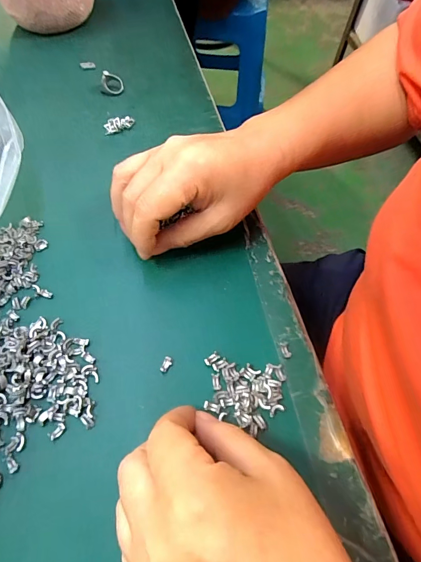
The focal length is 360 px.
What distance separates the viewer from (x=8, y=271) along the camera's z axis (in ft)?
0.85

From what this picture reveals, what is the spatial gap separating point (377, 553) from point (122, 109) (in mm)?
393

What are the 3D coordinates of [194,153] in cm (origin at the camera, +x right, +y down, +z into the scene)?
(-1.1, -7.9, 21.8)

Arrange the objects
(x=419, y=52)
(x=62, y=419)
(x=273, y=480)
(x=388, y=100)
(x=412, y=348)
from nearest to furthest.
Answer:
(x=273, y=480) < (x=412, y=348) < (x=62, y=419) < (x=419, y=52) < (x=388, y=100)

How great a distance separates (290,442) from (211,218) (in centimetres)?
14.4

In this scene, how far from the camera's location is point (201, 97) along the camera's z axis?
14.84 inches

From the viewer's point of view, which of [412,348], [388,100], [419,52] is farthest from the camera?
[388,100]

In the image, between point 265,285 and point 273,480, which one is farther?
point 265,285

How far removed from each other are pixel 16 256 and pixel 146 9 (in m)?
0.43

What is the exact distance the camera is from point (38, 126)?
1.095 ft

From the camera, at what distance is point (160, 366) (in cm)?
23.8

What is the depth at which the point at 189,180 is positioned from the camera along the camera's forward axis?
21.7cm

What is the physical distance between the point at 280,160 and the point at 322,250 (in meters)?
0.99

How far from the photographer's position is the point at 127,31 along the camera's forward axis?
440mm

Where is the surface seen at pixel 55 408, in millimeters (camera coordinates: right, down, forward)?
(-94, 75, 218)

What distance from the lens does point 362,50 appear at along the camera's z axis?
292 millimetres

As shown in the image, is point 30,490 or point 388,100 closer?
point 30,490

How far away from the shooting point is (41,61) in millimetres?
400

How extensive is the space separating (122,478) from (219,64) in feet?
5.04

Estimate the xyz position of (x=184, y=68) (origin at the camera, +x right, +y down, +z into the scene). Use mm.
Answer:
(-32, -250, 405)

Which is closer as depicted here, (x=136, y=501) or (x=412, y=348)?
(x=136, y=501)

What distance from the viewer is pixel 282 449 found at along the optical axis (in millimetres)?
220

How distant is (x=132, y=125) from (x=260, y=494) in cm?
32.7
